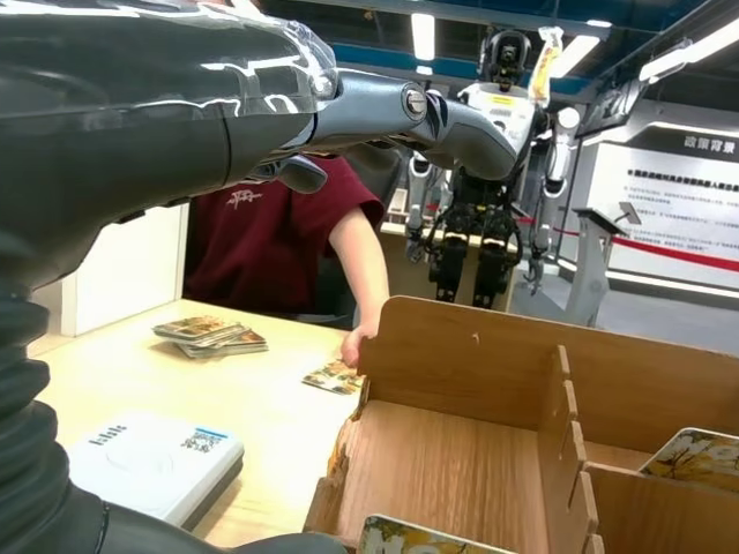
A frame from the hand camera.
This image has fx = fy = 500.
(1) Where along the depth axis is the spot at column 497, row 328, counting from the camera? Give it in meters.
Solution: The spot at column 497, row 328 sits about 0.257 m away.
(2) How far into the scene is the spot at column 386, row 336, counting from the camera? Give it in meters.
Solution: Maybe 0.265 m.
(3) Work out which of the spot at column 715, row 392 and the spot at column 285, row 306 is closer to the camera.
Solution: The spot at column 715, row 392 is nearer the lens.
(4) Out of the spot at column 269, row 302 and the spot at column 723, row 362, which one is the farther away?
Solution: It would be the spot at column 269, row 302.
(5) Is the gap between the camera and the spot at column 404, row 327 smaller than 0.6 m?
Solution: yep
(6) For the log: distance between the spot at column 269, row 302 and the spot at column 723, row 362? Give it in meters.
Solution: My estimate is 0.737 m.
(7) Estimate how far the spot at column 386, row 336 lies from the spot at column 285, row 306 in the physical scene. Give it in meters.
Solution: Looks like 0.651 m.
